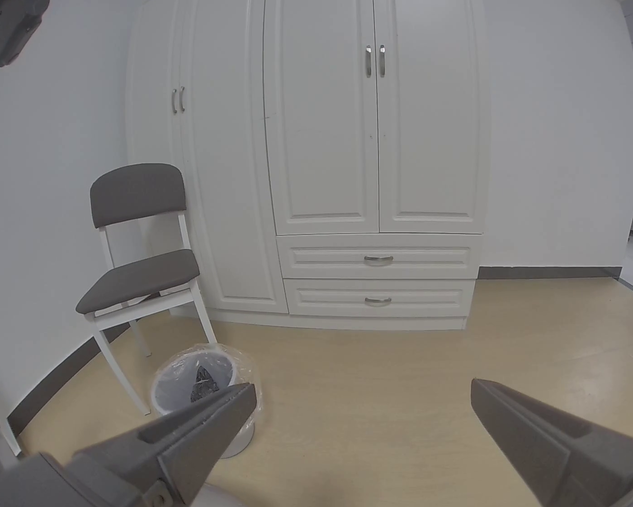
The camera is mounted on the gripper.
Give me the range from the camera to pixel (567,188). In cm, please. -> 93.1
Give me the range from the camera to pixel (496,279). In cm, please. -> 126.5
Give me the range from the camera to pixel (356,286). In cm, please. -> 92.5
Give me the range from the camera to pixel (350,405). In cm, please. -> 63.9
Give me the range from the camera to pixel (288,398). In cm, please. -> 70.0
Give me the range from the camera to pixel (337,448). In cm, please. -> 50.6
